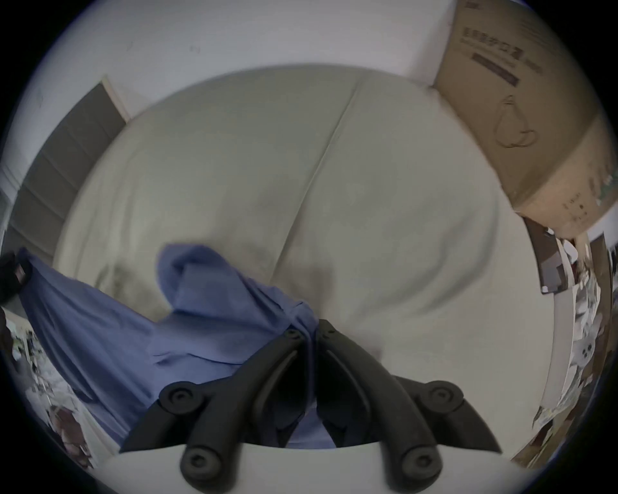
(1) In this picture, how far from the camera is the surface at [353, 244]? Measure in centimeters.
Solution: Approx. 17.9 centimeters
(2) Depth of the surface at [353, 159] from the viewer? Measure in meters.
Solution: Approx. 0.221 meters
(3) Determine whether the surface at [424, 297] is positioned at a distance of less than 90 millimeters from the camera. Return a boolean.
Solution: False
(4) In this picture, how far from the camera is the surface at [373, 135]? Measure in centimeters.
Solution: Approx. 24.2 centimeters
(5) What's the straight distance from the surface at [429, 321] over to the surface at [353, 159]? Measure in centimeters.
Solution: Approx. 21.4 centimeters
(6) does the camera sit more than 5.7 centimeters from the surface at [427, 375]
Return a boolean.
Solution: True
